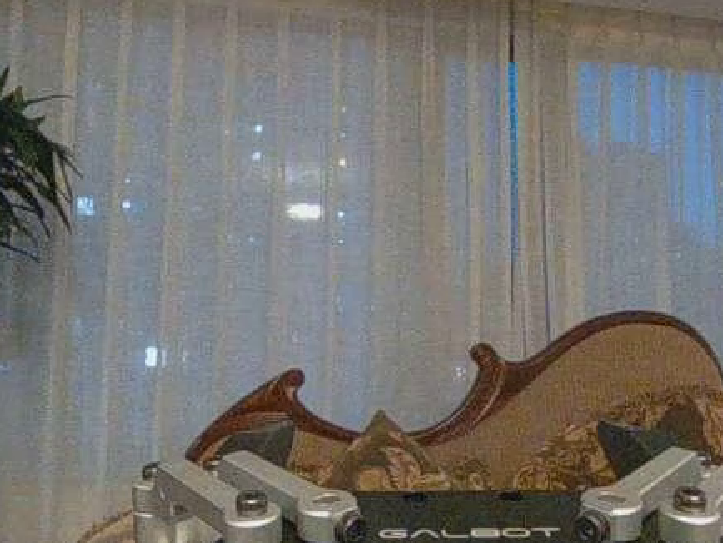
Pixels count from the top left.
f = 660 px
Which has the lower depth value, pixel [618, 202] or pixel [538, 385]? pixel [538, 385]
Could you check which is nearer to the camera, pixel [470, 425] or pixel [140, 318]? pixel [470, 425]
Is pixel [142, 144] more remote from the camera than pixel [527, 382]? yes
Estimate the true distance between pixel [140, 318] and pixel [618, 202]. 1.98 m
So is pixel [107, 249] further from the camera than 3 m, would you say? no
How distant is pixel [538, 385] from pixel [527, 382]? 0.04 m
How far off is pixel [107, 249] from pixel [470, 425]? 1.47 m
